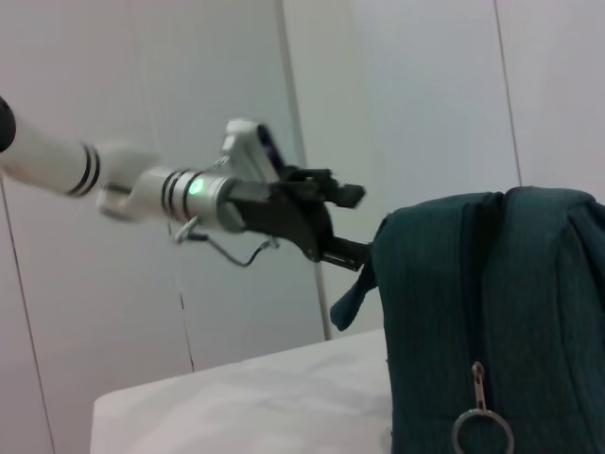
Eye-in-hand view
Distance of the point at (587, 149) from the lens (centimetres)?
Approx. 67 centimeters.
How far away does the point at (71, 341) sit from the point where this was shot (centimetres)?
Approx. 144 centimeters.
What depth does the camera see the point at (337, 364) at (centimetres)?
Approx. 70 centimeters.
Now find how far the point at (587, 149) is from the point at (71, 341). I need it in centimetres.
Approx. 125 centimeters.
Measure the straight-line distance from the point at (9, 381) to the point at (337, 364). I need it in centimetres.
Approx. 107 centimeters.
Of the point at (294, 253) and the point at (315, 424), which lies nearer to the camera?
The point at (315, 424).
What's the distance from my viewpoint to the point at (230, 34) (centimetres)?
Approx. 151 centimeters.
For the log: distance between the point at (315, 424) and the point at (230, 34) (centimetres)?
Approx. 121 centimeters.
